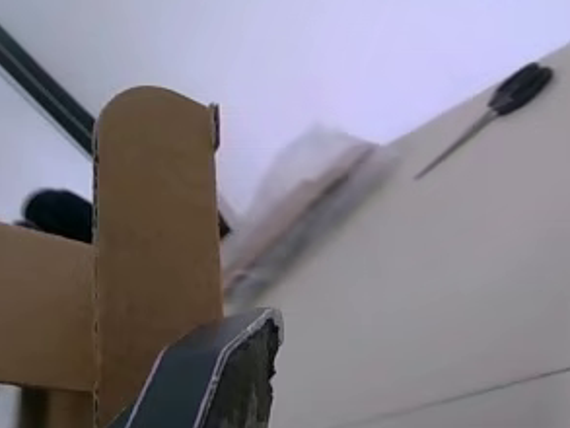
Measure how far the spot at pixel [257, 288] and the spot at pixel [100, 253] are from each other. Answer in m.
0.547 meters
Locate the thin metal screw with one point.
I can't see the thin metal screw here.
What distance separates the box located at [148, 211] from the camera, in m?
0.111 meters
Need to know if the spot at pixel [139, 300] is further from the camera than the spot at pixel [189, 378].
yes
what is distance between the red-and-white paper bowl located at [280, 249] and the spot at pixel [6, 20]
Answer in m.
I don't see a red-and-white paper bowl.
